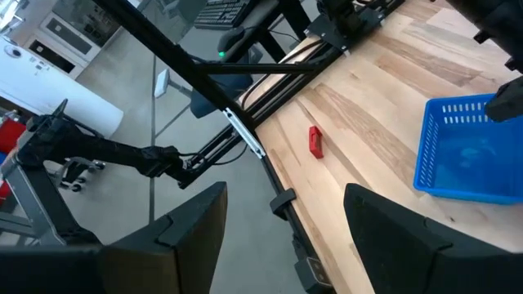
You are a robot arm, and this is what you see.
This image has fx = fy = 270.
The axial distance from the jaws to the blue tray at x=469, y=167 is 25 cm.
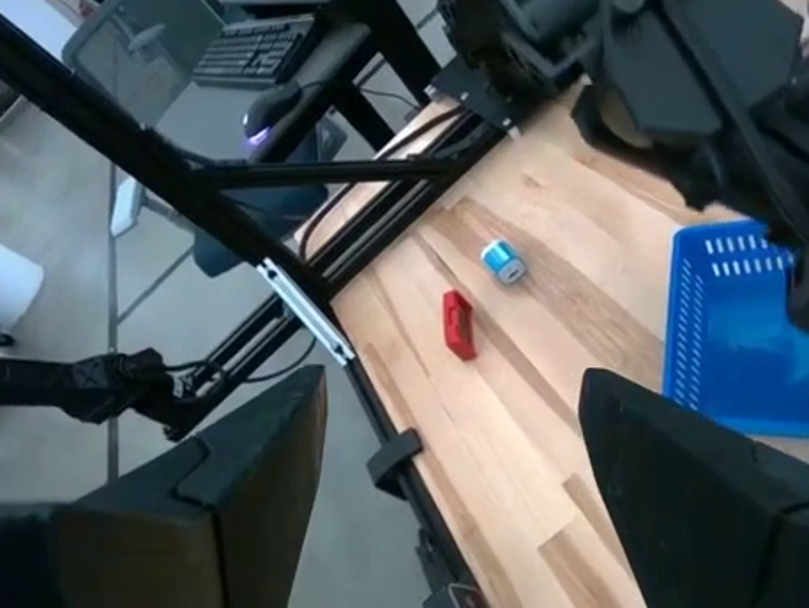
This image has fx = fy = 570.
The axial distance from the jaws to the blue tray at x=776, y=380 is 25 cm.
